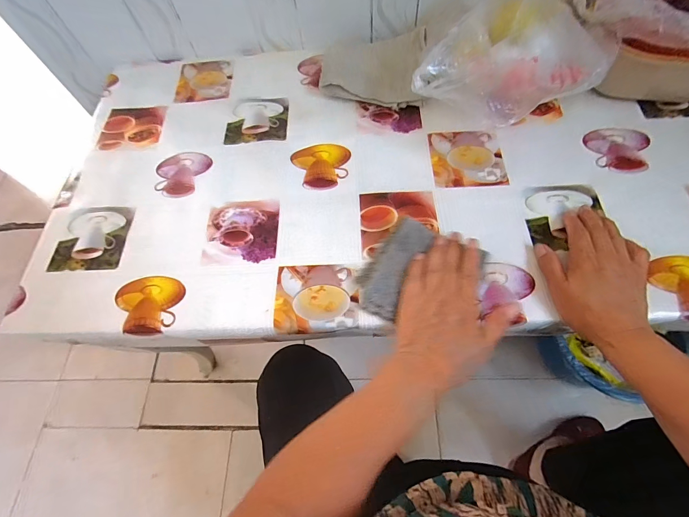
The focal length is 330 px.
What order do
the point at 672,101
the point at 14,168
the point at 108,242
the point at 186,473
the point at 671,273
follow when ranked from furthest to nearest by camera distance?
the point at 14,168 → the point at 186,473 → the point at 672,101 → the point at 108,242 → the point at 671,273

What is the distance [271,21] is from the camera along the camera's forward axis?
563 millimetres

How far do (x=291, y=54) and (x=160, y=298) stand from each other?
47.3cm

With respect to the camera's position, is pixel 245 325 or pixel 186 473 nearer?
pixel 245 325

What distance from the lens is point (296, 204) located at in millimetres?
453

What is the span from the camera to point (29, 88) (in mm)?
1327

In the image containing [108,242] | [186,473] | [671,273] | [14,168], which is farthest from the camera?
[14,168]

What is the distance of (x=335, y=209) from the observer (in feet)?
1.46

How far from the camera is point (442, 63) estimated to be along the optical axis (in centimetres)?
42.5

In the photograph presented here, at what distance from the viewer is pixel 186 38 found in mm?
584

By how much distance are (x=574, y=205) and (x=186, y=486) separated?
952 mm

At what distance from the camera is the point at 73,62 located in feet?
2.01

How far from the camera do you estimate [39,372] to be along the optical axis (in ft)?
2.90

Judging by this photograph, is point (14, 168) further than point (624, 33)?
Yes

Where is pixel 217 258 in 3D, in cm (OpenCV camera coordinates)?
(-16.4, 0.0, 42.5)

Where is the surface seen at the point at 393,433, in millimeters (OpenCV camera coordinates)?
(44, 158, 298)

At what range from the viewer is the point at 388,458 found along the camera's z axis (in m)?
0.29

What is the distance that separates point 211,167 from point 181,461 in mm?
711

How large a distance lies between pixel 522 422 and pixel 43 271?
972 millimetres

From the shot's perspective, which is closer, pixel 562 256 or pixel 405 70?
pixel 562 256

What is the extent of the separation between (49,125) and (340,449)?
1.81 meters

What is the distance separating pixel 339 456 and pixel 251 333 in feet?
0.56

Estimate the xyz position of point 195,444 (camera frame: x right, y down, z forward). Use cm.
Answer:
(-36.2, 45.2, 80.1)
